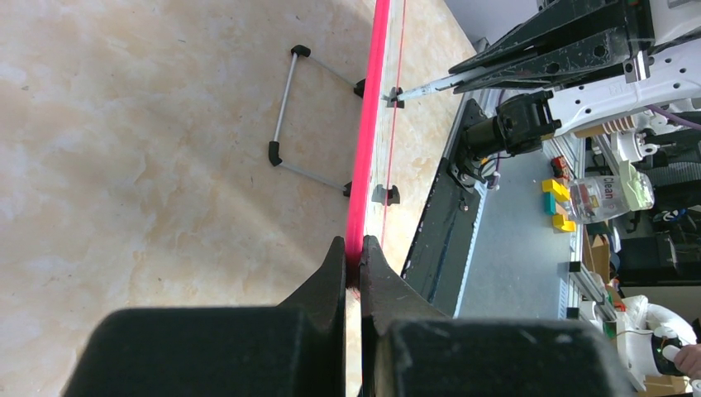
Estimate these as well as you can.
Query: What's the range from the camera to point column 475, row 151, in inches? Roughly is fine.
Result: 25 inches.
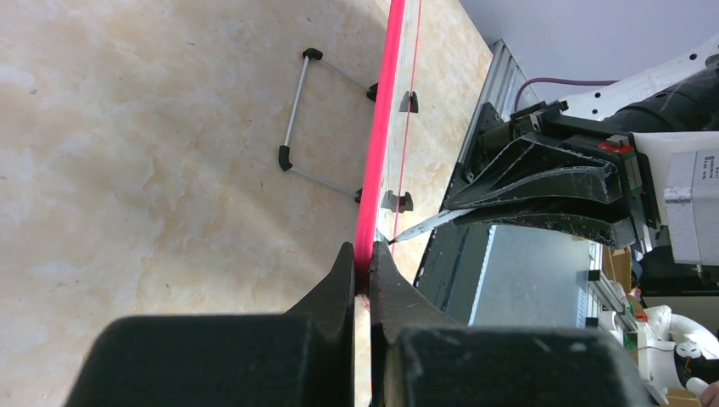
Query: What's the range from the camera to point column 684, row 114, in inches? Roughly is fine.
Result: 9 inches.
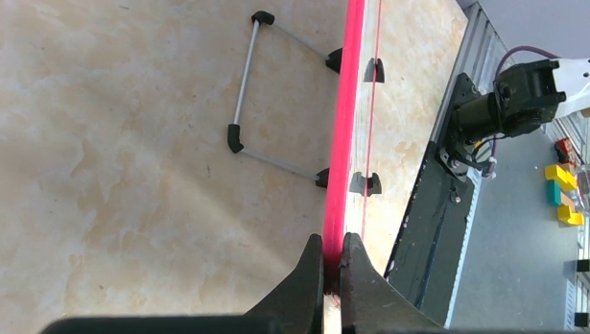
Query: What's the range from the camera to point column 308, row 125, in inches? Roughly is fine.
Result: 18 inches.
